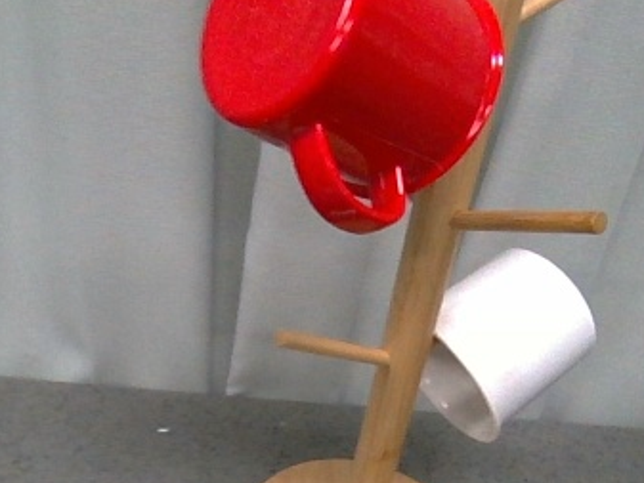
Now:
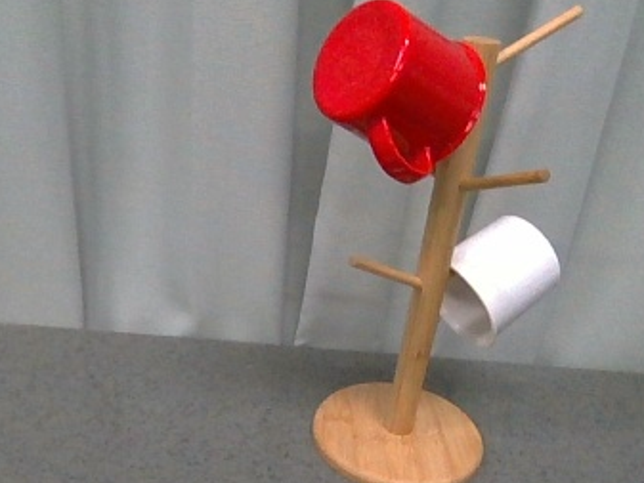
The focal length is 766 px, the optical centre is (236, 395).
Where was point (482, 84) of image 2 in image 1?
[497, 57]
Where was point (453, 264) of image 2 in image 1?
[438, 329]
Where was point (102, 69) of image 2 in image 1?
out of view
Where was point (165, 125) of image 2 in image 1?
[30, 100]
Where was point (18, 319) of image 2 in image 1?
out of view
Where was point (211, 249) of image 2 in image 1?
[107, 272]
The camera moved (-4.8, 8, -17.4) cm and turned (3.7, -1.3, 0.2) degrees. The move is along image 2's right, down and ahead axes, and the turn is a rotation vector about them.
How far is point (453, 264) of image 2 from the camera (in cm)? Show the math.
Same point in image 1: (438, 329)
Lens distortion: small
Corrected for the turn = (438, 329) rotated by (-3.7, 1.3, -0.2) degrees = (456, 378)
Disparity in y = 378 − 264 = 114 px
Pixels from centre = 378 − 395 = -17 px
Depth = (focal length × move down − pixels from centre × move ahead) / disparity = (766 × 8 − (-17) × (-17.4)) / 114 = (6128 − 295.8) / 114 = 5832.2 / 114 = 51.2 cm
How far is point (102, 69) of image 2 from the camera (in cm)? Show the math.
Same point in image 1: out of view, so can't triangulate
Depth by eye ≈ 59.4 cm
